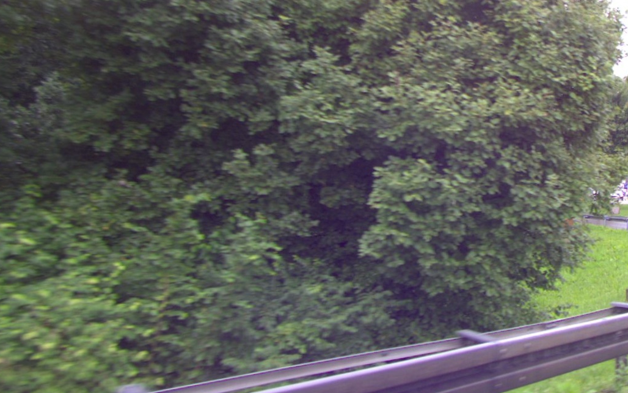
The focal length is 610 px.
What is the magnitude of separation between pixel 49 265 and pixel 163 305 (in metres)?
1.41

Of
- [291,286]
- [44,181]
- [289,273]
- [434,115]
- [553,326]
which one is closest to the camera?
[434,115]

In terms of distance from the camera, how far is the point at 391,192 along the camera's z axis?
665 centimetres

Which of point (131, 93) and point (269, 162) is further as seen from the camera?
point (131, 93)

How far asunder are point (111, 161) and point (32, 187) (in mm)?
1666

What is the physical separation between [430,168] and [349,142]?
49.4 inches

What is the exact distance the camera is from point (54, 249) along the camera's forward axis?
25.6ft

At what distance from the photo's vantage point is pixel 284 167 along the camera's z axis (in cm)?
841

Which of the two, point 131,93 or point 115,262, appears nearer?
point 115,262

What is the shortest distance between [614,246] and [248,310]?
76.5 ft

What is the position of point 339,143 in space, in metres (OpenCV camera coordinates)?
(0.33, -0.60, 7.27)

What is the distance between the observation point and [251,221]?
692cm

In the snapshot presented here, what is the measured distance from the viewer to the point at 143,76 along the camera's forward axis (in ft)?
24.9

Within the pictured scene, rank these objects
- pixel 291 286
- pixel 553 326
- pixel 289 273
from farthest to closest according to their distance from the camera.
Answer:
1. pixel 553 326
2. pixel 289 273
3. pixel 291 286

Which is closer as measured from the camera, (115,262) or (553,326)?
(115,262)

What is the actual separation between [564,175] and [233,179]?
4226 mm

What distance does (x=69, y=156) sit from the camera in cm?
907

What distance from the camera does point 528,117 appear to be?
6468mm

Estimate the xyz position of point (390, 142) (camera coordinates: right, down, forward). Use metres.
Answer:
(0.91, -0.61, 7.12)

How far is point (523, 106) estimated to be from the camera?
257 inches

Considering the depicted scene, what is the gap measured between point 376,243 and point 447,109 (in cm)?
163

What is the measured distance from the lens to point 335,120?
7.08 m

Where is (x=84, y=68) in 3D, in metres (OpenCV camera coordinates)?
(-2.74, -1.49, 8.01)
